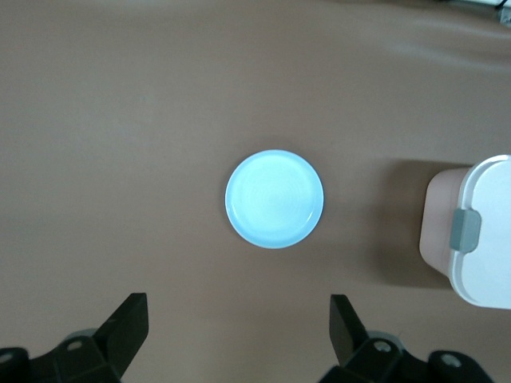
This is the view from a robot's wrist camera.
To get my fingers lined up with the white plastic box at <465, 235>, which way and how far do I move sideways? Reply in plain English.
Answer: The left-right offset of the white plastic box at <465, 235> with respect to the end effector is 32.2cm to the right.
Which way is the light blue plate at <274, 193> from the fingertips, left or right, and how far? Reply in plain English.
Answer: The side-to-side move that centers the gripper on the light blue plate at <274, 193> is 4.1cm to the right.
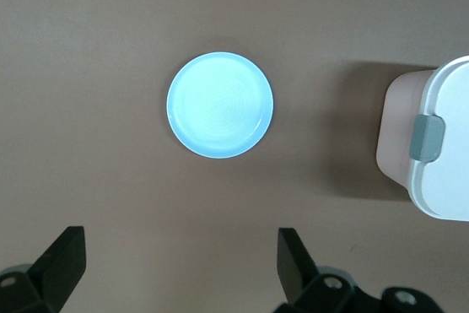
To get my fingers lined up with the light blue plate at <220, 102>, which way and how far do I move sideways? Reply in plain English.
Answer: The left-right offset of the light blue plate at <220, 102> with respect to the end effector is 4.3cm to the right.
